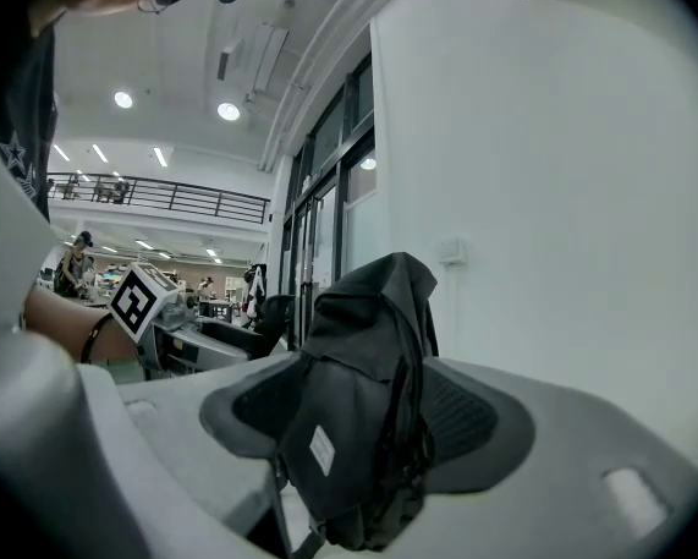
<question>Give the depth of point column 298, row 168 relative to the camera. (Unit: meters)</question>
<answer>4.089 meters</answer>
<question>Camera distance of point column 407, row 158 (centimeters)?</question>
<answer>77.9 centimeters</answer>
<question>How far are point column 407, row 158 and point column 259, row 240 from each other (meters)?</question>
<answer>4.873 meters</answer>
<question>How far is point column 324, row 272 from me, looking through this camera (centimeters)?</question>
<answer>232.2 centimeters</answer>
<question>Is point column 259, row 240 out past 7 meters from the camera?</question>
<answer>no</answer>
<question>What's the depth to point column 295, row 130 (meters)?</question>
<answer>3.403 meters</answer>
